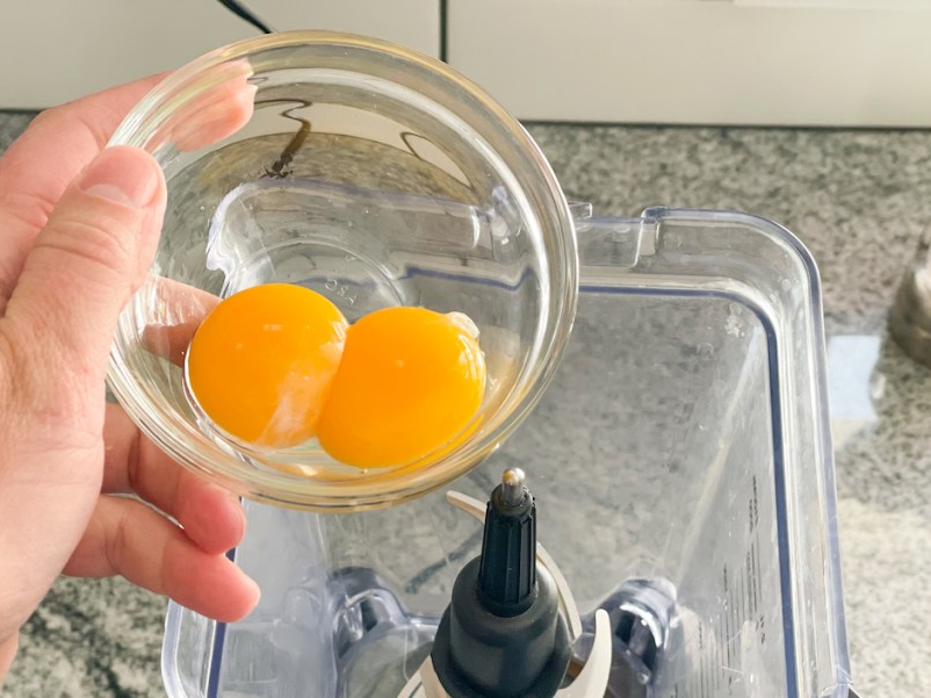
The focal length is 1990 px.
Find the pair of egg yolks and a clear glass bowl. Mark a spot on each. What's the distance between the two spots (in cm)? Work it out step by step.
Pair of egg yolks: pixel (334, 375), depth ≈ 43.8 cm
Clear glass bowl: pixel (347, 236), depth ≈ 47.6 cm
Offset across the image ≈ 3.5 cm
Depth offset = 47.6 - 43.8 = 3.8 cm
Distance = sqrt(offset across the image^2 + depth offset^2) = sqrt(3.5^2 + 3.8^2) = 5.2 cm
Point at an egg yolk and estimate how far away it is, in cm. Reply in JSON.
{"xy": [403, 387], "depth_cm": 43.1}
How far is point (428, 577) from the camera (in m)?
0.526
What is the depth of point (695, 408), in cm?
49.6
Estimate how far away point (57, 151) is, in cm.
47.6
